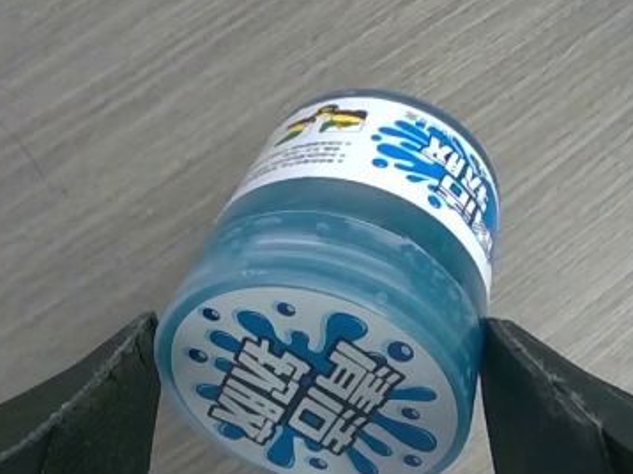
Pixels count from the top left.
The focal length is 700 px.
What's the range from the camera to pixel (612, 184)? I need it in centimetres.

about 24.3 cm

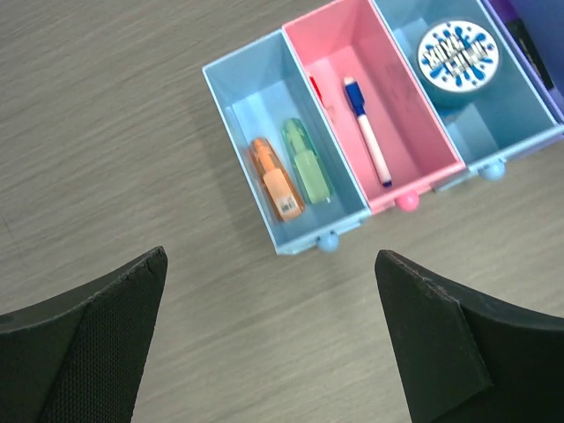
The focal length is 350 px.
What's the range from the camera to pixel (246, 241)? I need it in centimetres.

about 33.1 cm

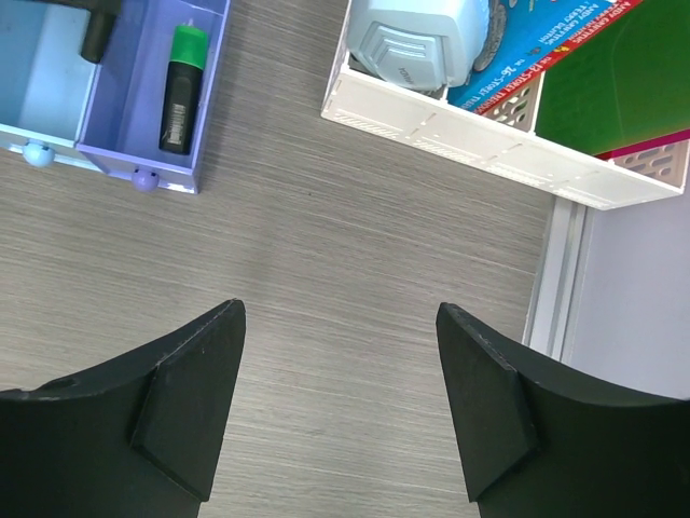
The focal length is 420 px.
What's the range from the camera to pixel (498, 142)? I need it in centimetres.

about 36.2 cm

